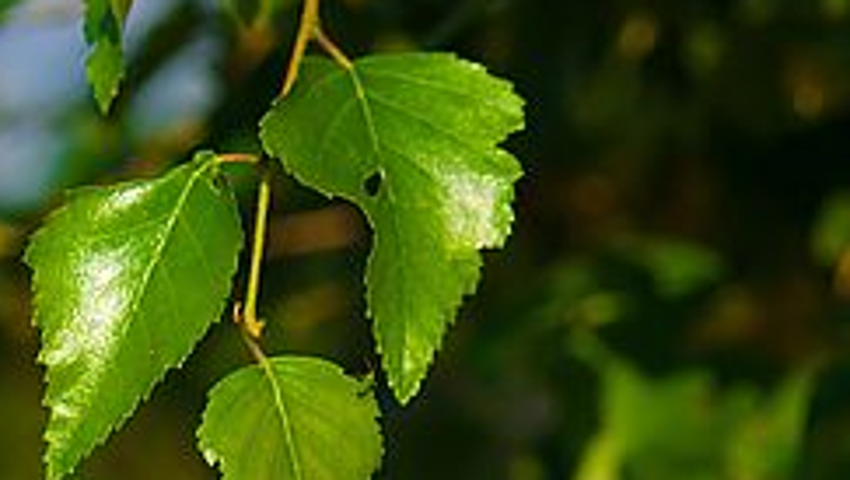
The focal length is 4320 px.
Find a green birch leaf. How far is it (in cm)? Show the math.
Pixel: (407, 183)
Endpoints: (383, 57), (414, 394)
Size in pixels = √((414 - 383)² + (394 - 57)²) = 338 px
Actual size ≈ 5.2 cm
Depth = focal length · actual size / size in pixels = 4320 · 5.2 / 338 = 66.5 cm
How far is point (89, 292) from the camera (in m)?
0.65
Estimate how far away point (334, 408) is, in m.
0.66
